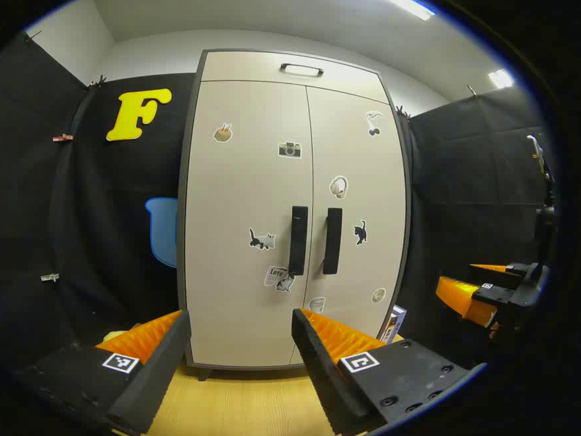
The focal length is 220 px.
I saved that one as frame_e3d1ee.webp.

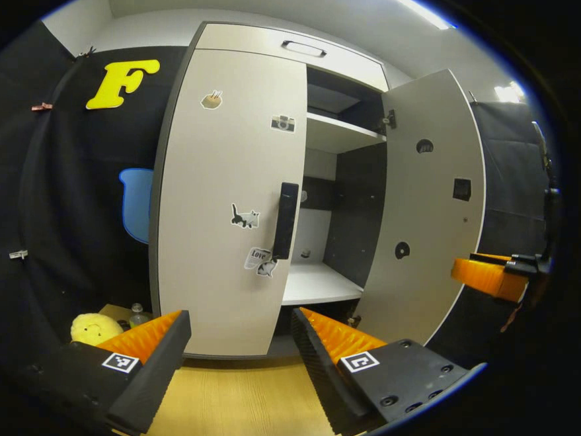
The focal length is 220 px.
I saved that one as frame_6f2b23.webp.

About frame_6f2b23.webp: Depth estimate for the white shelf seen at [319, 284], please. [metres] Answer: 0.582 m
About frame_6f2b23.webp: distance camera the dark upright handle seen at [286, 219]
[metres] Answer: 0.357 m
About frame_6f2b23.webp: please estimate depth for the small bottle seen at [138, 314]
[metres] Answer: 0.422 m
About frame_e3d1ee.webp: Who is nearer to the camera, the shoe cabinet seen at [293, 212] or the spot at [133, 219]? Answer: the shoe cabinet seen at [293, 212]
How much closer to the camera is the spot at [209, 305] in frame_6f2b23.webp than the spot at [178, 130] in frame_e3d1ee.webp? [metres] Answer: 0.334 m
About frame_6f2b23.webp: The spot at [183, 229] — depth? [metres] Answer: 0.331 m
